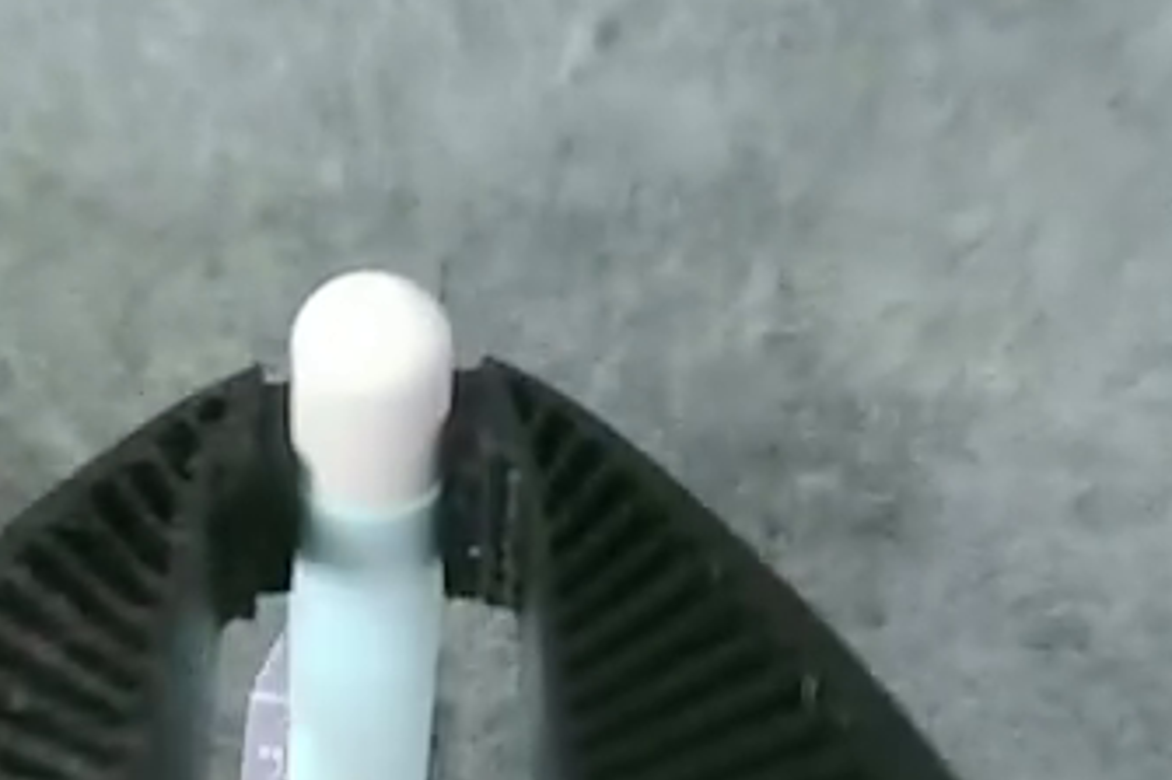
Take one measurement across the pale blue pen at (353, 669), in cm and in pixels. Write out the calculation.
Actual size ≈ 1.3 cm
Edges: (288, 669), (435, 670)
Apparent size = √((435 - 288)² + (670 - 669)²) = 147 px
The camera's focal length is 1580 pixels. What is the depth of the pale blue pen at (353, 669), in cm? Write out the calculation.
Distance from the camera = focal length · actual size / apparent size = 1580 · 1.3 / 147 = 14.0 cm
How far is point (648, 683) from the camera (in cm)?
9.8
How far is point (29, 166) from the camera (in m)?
0.192
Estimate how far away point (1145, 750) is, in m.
0.195
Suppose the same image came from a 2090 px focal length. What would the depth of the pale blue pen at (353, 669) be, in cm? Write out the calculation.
Distance from the camera = focal length · actual size / apparent size = 2090 · 1.3 / 147 = 18.5 cm
